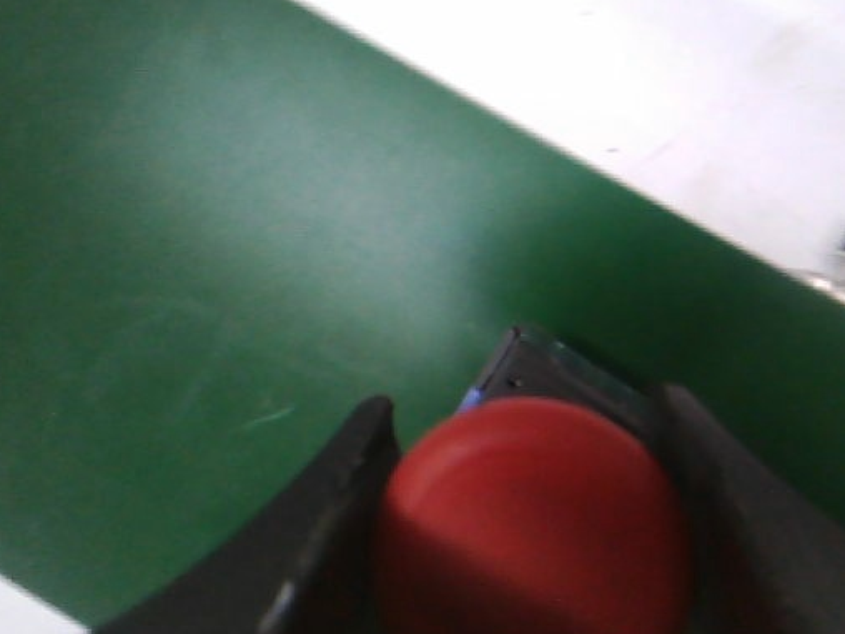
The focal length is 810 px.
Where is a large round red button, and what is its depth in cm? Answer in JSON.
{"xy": [533, 528], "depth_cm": 8.9}
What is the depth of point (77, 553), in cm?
19.6
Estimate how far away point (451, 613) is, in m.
0.087
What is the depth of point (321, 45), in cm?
19.4
